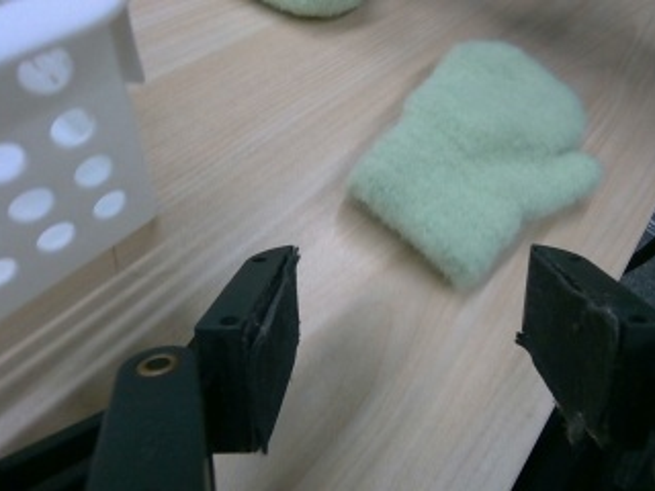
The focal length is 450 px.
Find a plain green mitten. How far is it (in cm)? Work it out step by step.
Pixel: (471, 164)
Edge pixels: (408, 96), (545, 216)
Size in pixels = sqrt((545 - 408)**2 + (216 - 96)**2) = 182 px
Physical size ~ 6.9 cm
Distance = focal length * physical size / size in pixels = 450 * 6.9 / 182 = 17.1 cm
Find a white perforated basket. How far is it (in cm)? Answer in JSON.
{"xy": [7, 152], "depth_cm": 8.5}
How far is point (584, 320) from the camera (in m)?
0.077
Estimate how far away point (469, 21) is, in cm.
24.8
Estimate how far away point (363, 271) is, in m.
0.154
